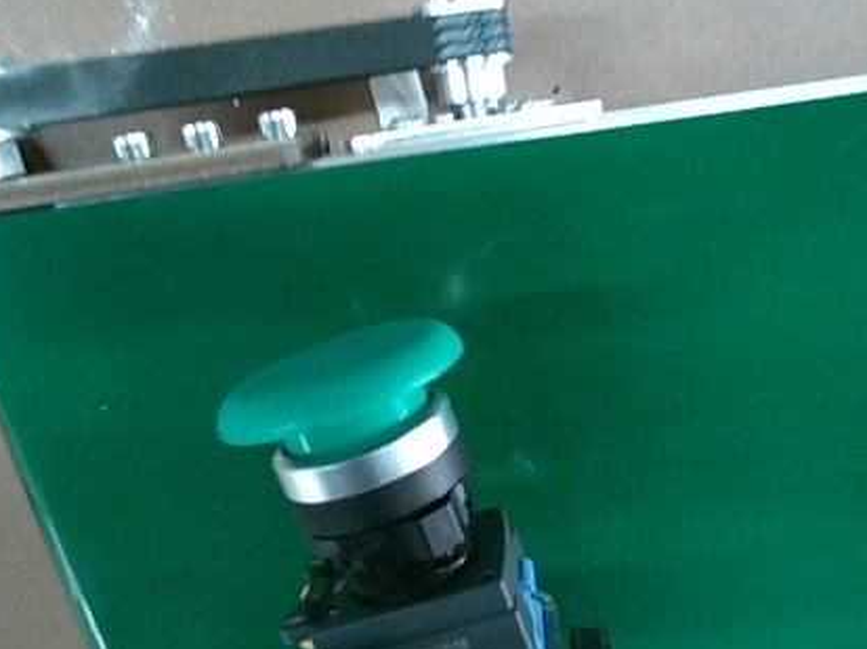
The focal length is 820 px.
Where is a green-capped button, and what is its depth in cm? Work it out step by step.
Position in the image: (334, 400)
Edge pixels: (229, 443), (461, 350)
Apparent size = sqrt((461 - 229)**2 + (443 - 350)**2) = 250 px
True size ~ 3.8 cm
Depth = focal length * true size / apparent size = 820 * 3.8 / 250 = 12.5 cm
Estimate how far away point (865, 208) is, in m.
0.15
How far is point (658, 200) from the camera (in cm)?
15.2
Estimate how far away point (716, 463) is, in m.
0.17
